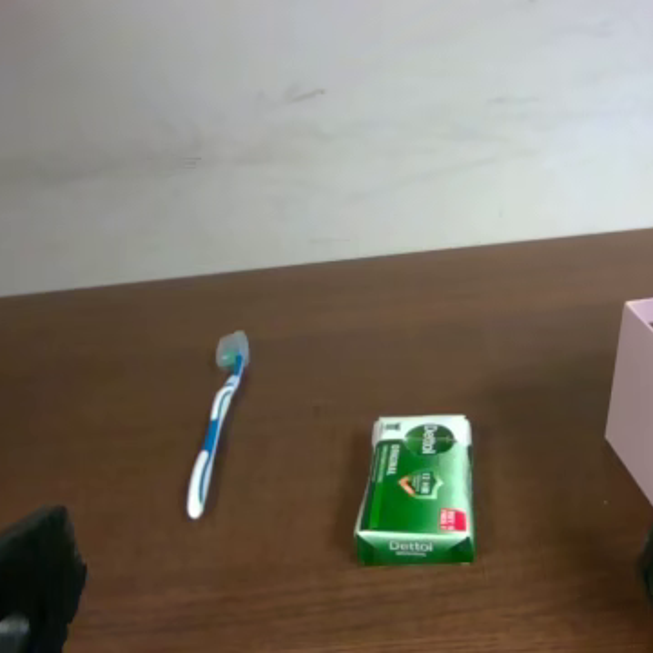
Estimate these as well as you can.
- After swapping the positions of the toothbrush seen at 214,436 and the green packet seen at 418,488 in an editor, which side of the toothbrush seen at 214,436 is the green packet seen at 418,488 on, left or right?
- left
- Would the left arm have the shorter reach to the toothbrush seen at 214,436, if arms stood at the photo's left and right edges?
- yes
